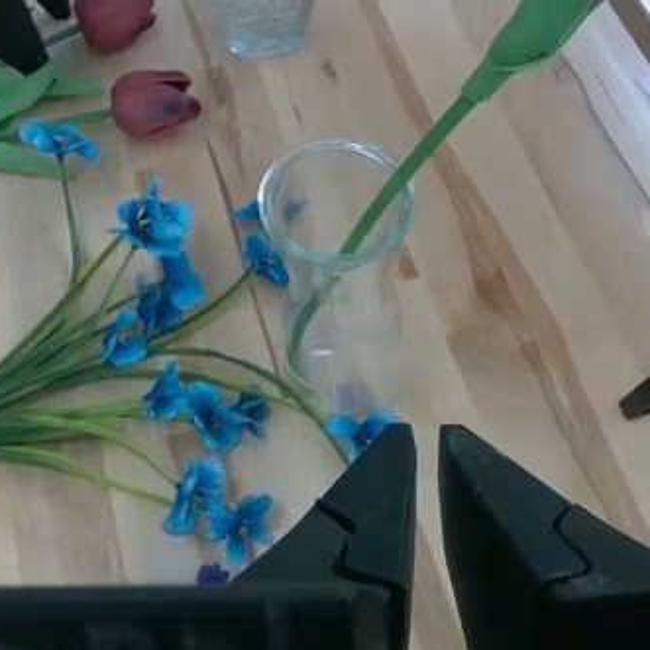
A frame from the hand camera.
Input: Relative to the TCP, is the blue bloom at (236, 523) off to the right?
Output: nope
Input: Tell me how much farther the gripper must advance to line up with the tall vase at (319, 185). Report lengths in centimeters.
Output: about 11.5 centimeters
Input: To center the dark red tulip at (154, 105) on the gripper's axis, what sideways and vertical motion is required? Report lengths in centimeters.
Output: left by 13.4 centimeters; up by 5.7 centimeters
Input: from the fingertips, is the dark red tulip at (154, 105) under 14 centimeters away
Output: nope
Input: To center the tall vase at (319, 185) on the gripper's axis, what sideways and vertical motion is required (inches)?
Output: left by 1.2 inches; up by 1.3 inches
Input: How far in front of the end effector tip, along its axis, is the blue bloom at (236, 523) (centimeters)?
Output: about 13.2 centimeters
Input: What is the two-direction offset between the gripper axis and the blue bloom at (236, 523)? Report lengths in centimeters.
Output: left by 7.2 centimeters; down by 11.0 centimeters
